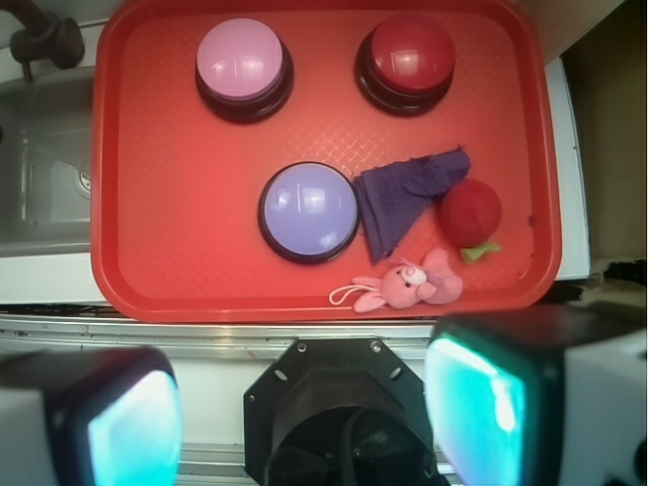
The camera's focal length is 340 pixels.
Measured in 3D, the distance from the lavender-blue button at (x=309, y=210) to the purple-blue cloth at (x=405, y=192) is eighty-five millimetres.
The pink button at (x=244, y=65) is at a depth of two hundred sixty-two millimetres.
The estimated depth of the red plush strawberry at (x=470, y=214) from the camera is two hundred fifty-seven millimetres.
The distance between the lens and the lavender-blue button at (x=309, y=210) is two hundred sixty-four millimetres.
Relative to the camera, the red dome button at (x=407, y=59) sits at a depth of two hundred sixty-five millimetres.
The camera sees the spot at pixel (x=578, y=67) at a depth of two hundred ninety-nine millimetres.
Of the pink plush bunny at (x=410, y=287) and the spot at pixel (x=503, y=99), the more distant from the viewpoint is the spot at pixel (x=503, y=99).
